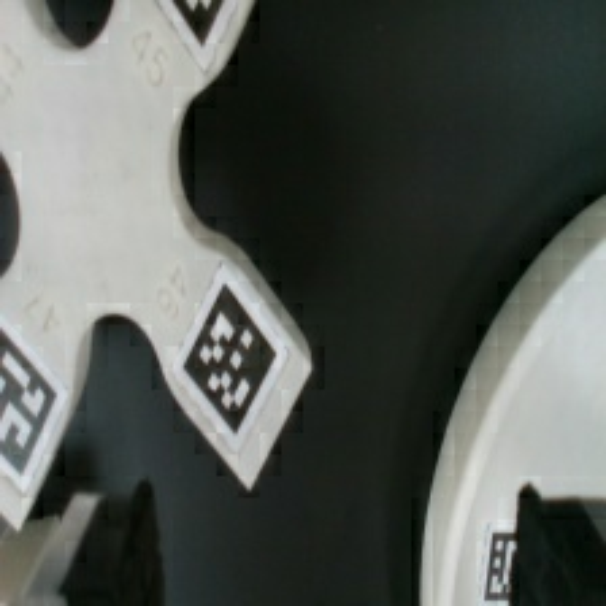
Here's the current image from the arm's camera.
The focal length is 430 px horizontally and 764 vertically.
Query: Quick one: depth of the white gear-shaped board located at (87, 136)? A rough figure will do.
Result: Maybe 11 cm.
